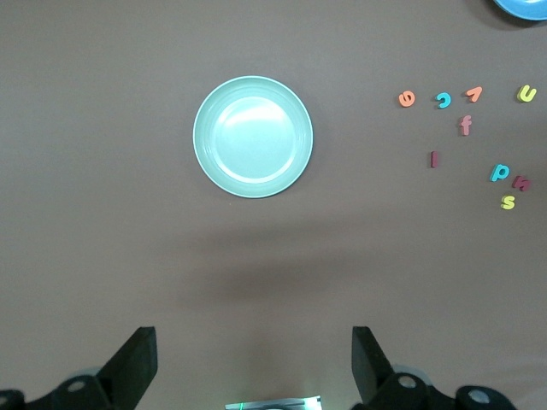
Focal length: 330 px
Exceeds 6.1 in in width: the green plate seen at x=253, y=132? yes
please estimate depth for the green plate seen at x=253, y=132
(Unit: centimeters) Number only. 56
